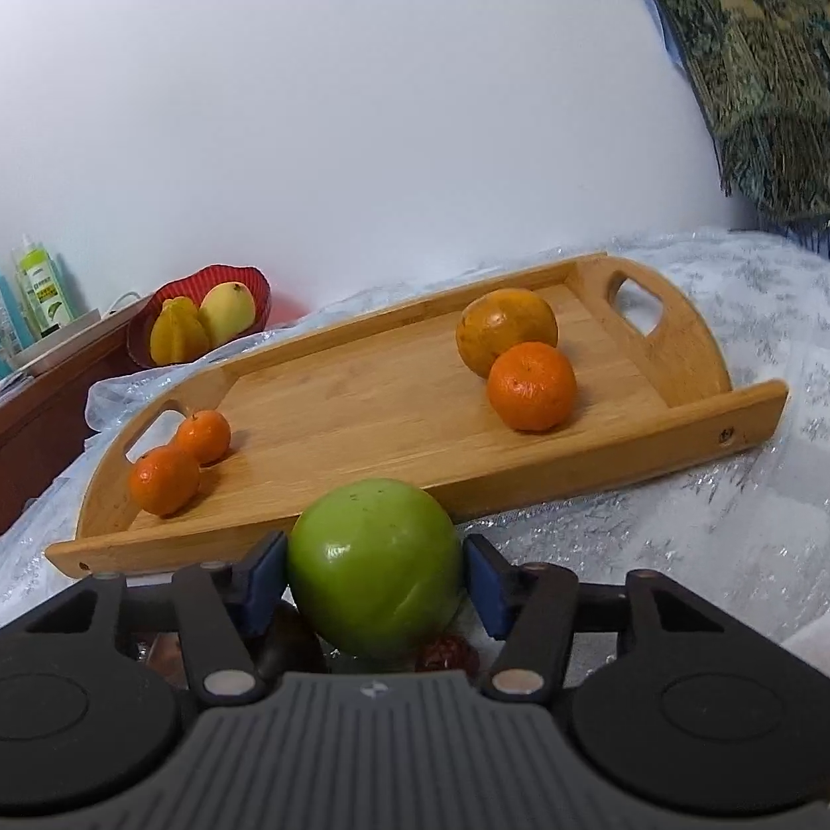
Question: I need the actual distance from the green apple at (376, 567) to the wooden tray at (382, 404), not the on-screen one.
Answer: The distance is about 17.8 cm.

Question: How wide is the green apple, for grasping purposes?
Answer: 4.8 cm wide.

